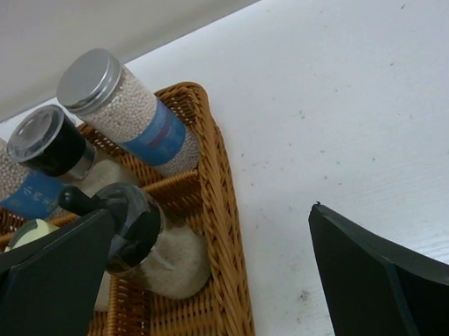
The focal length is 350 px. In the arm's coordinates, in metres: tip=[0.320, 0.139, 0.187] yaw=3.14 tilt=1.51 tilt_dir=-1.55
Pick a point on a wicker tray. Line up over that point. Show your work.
Wicker tray: at (150, 334)
Spot straight below the gripper: (306, 307)
Error right in the image ≈ -0.138 m
Error up in the image ≈ -0.009 m
Image right, in the arm's axes = (cos(yaw), sin(yaw)) = (cos(3.14), sin(3.14)) = (-1.000, 0.002)
Image up, in the arm's axes = (-sin(yaw), cos(yaw)) = (-0.002, -1.000)
Move = error right × image right + error up × image up = -0.138 × (-1.000, 0.002) + (-0.009) × (-0.002, -1.000) = (0.138, 0.009) m
Target = tip + move = (0.320, 0.139) + (0.138, 0.009) = (0.458, 0.148) m
Length of the move = √(0.138² + 0.009²) = 0.138 m
Lined up before moving (within 0.02 m)? 0.138 ≥ 0.02, so no
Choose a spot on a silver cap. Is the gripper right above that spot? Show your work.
Silver cap: at (90, 81)
Spot straight below the gripper: (306, 307)
Error right in the image ≈ -0.108 m
Error up in the image ≈ 0.147 m
Image right, in the arm's axes = (cos(yaw), sin(yaw)) = (cos(3.14), sin(3.14)) = (-1.000, 0.002)
Image up, in the arm's axes = (-sin(yaw), cos(yaw)) = (-0.002, -1.000)
Move = error right × image right + error up × image up = -0.108 × (-1.000, 0.002) + 0.147 × (-0.002, -1.000) = (0.108, -0.147) m
Target = tip + move = (0.320, 0.139) + (0.108, -0.147) = (0.428, -0.008) m
Length of the move = √(0.108² + (-0.147)²) = 0.182 m
Lined up (within 0.02 m)? 0.182 ≥ 0.02, so no
